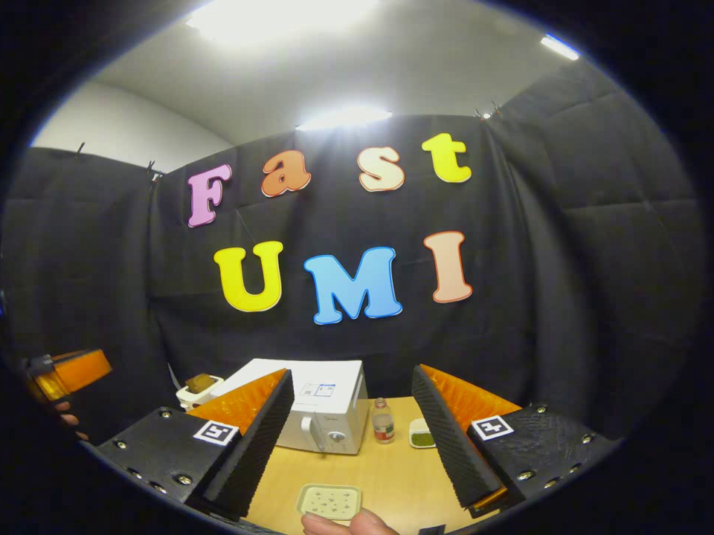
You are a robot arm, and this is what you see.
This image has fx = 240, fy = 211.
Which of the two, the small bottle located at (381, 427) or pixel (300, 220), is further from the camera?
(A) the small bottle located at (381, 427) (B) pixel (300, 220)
(B)
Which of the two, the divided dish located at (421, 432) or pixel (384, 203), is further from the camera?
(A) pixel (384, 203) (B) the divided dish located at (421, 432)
(A)
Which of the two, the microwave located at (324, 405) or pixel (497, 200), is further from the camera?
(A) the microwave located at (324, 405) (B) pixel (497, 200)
(B)
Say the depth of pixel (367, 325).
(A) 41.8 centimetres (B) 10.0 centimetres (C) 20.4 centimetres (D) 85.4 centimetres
(D)
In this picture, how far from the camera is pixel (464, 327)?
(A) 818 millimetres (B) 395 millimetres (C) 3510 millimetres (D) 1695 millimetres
(A)
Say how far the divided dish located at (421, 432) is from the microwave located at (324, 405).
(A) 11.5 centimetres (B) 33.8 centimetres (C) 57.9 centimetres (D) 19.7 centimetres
(B)
